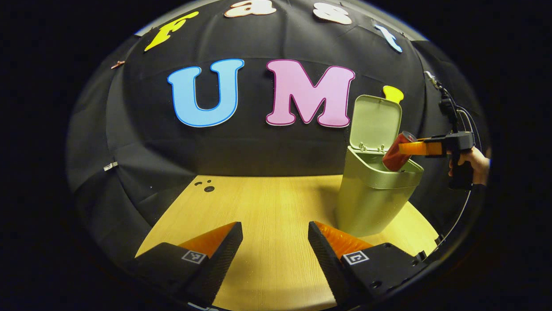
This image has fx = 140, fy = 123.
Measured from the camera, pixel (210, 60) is three hundred seventy-one millimetres away.
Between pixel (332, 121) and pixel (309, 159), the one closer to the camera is pixel (332, 121).
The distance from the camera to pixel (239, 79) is four hundred thirty millimetres.
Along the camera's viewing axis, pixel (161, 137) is five hundred nine millimetres out.
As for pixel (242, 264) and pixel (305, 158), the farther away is pixel (305, 158).
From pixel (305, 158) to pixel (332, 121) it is two hundred twenty-two millimetres.
